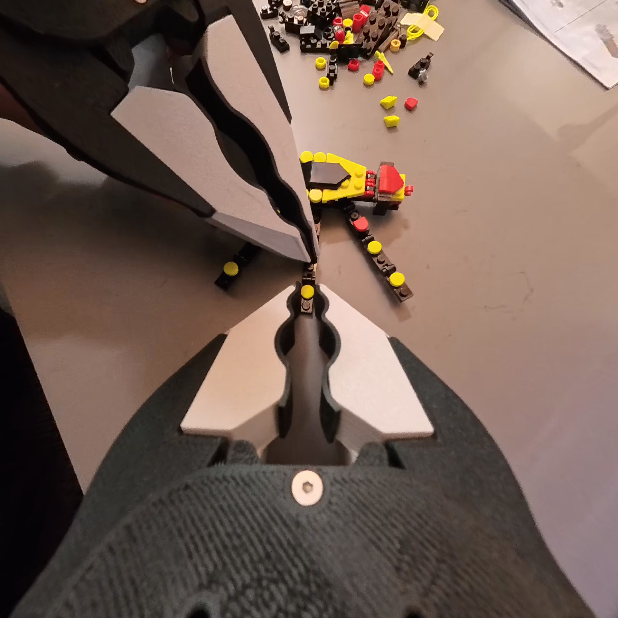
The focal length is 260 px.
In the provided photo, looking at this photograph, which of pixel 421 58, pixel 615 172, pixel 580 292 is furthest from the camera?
pixel 421 58

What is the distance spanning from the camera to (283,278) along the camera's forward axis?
16.1 centimetres

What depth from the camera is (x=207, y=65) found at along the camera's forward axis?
0.309 feet

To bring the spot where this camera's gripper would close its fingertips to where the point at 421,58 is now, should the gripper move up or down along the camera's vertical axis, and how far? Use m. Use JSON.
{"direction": "up", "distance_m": 0.184}

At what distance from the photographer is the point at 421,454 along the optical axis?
0.195 feet

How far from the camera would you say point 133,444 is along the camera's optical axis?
0.199 ft

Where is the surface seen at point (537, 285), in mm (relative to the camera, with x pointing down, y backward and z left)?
(-15, -162, -142)

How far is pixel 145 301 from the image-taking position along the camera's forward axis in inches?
6.14

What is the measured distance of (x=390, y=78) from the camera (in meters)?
0.200

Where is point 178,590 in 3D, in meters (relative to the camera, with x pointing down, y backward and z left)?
(0.042, -0.038, 0.019)

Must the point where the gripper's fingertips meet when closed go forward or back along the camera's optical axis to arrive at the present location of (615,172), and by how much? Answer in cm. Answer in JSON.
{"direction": "forward", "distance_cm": 2.9}

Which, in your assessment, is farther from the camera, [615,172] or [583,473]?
[615,172]

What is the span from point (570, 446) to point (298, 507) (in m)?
0.175

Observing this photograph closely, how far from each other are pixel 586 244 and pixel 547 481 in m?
0.147

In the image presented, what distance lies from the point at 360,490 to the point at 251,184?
0.114 m

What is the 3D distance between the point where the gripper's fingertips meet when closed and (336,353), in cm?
7.1

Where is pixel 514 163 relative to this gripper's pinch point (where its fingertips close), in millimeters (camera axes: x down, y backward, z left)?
(-88, -30, -145)

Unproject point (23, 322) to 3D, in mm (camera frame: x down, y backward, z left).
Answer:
(8, -152, 167)

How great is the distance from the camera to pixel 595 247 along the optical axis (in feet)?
0.552

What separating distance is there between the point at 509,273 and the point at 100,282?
25.4 centimetres

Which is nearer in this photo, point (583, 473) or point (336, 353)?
point (336, 353)

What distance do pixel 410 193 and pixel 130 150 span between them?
0.144 m

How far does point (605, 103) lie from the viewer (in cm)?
19.6

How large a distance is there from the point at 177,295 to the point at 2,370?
100mm

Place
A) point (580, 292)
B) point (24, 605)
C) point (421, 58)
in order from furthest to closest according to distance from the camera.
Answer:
point (421, 58) > point (580, 292) > point (24, 605)

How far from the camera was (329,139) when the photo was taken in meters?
0.186

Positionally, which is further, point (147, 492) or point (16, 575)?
point (16, 575)
